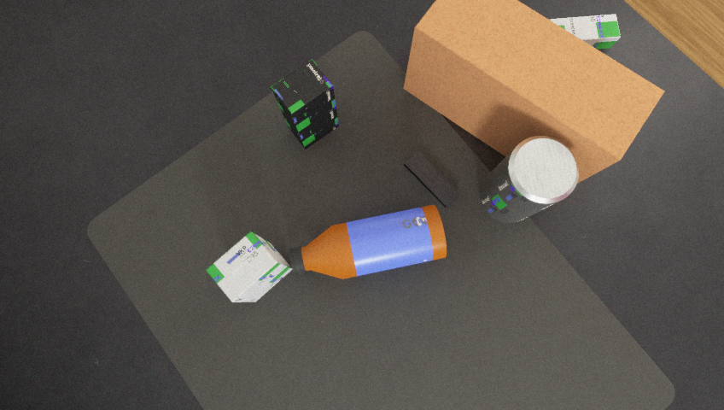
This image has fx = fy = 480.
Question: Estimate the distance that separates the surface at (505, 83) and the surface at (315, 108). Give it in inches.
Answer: 7.4 in

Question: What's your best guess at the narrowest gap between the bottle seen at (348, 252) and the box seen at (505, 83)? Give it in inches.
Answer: 4.2 in

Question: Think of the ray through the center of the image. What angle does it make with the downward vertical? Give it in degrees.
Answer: 11 deg

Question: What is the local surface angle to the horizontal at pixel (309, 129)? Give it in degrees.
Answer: 90 deg

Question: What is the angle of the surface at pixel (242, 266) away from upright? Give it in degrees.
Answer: 90 deg

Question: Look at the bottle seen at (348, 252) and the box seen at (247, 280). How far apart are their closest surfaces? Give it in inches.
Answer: 0.2 in

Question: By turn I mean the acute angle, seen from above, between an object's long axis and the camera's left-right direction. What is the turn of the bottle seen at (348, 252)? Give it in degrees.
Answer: 12 deg

